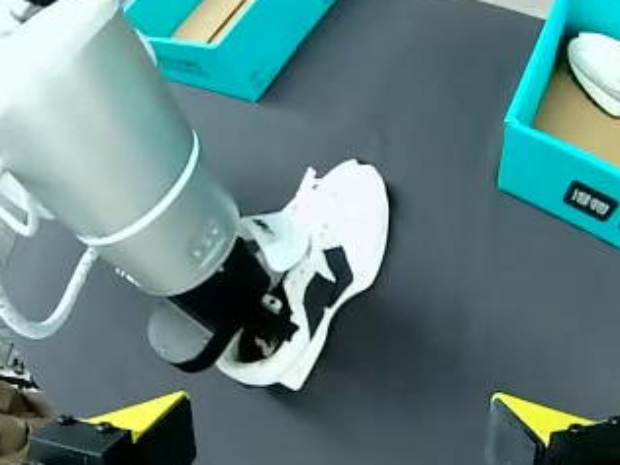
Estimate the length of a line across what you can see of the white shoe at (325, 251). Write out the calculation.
Actual span ≈ 27.2 cm
Edges: (269, 385), (363, 165)
Span in pixels = √((363 − 269)² + (385 − 165)²) = 239 px
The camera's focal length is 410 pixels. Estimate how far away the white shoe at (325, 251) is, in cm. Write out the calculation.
Depth = focal length × actual span / span in pixels = 410 × 27.2 / 239 = 46.7 cm
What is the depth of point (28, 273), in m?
0.708
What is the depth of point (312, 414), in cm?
46.2
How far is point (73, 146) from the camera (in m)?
0.157
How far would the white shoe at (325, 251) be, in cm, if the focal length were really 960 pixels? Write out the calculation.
Depth = focal length × actual span / span in pixels = 960 × 27.2 / 239 = 109.3 cm
